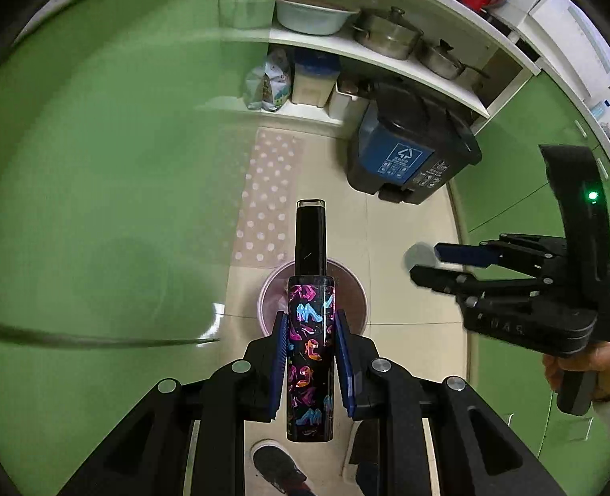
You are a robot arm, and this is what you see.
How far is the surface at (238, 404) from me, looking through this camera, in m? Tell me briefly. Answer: Somewhere near 0.061 metres.
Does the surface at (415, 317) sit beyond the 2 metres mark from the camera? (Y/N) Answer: N
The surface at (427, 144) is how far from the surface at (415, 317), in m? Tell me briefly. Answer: ~0.578 metres
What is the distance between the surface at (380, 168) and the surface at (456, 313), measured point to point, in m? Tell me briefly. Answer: About 0.632 metres apart.
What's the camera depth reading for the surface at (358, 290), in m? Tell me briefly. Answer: About 0.484 metres.
